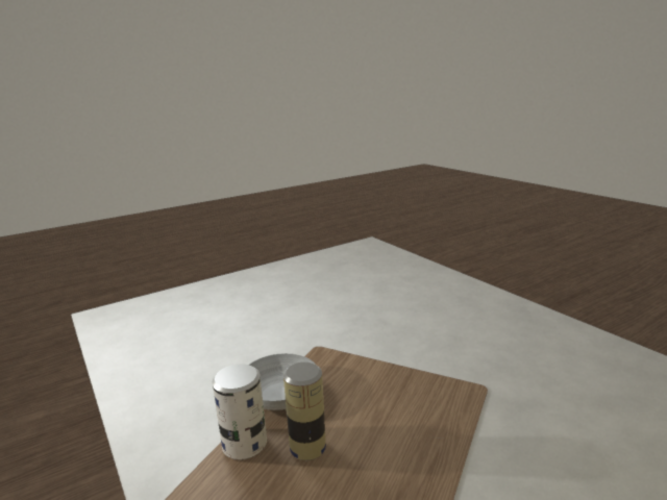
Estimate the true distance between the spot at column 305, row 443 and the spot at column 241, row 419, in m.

0.10

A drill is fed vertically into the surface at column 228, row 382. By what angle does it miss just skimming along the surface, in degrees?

89

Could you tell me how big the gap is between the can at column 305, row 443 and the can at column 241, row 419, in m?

0.04

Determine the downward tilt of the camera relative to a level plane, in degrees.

20

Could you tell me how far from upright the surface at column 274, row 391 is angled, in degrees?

90

